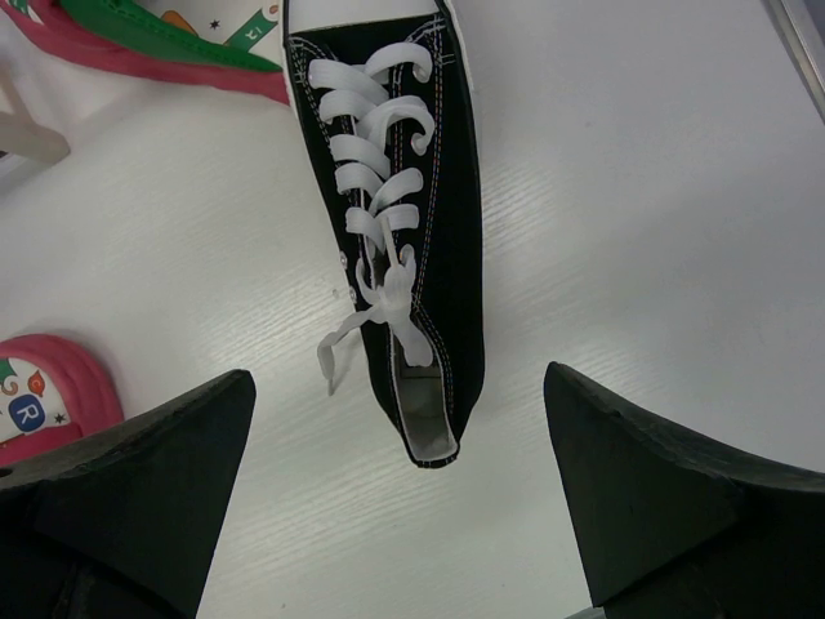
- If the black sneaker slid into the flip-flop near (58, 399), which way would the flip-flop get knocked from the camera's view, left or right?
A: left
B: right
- A
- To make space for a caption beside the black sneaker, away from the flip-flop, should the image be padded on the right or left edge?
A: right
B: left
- A
